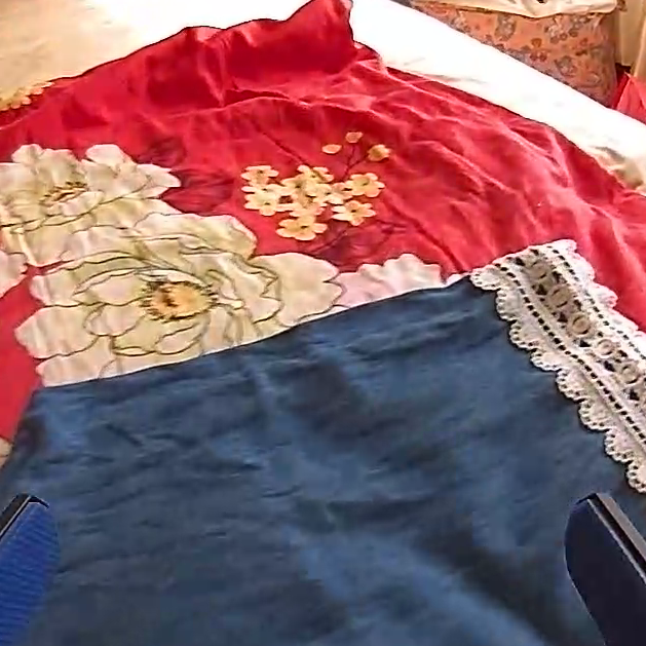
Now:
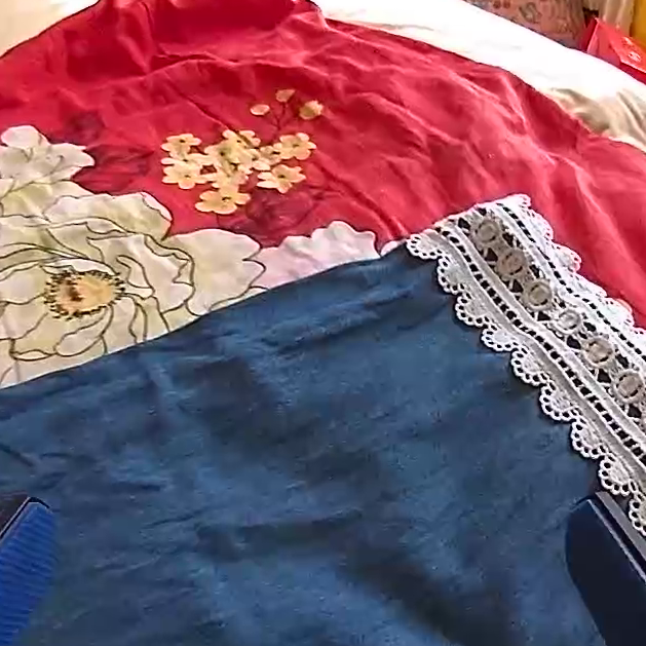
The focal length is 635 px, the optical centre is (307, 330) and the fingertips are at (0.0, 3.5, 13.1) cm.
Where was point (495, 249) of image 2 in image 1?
[545, 284]
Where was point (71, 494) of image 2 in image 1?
[178, 471]
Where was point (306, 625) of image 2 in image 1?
[386, 588]
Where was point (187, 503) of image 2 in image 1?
[284, 482]
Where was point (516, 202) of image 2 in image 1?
[563, 246]
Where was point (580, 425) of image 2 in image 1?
[613, 434]
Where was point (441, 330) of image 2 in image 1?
[498, 350]
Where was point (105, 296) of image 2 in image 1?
[198, 304]
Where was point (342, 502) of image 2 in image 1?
[417, 487]
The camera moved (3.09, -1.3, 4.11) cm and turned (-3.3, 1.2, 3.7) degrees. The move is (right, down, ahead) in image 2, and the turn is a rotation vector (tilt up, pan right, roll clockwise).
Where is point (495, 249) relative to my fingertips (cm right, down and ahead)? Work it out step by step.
In image 1: (545, 284)
Lens distortion: too large to triangulate
Estimated depth ≈ 27.3 cm
Right of the camera ≈ 8.4 cm
Down from the camera ≈ -3.6 cm
From the fingertips = (right, down, depth) - fingertips = (8.4, -3.6, 27.3) - (0.0, 3.5, 13.1) = (8.4, -7.1, 14.2) cm
Between the fingers? no
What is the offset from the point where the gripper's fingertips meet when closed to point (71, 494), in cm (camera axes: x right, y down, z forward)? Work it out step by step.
In image 1: (178, 471)
Lens distortion: too large to triangulate
Estimated depth ≈ 21.6 cm
Right of the camera ≈ -8.7 cm
Down from the camera ≈ 6.0 cm
From the fingertips = (right, down, depth) - fingertips = (-8.7, 6.0, 21.6) - (0.0, 3.5, 13.1) = (-8.7, 2.5, 8.5) cm
Between the fingers? no
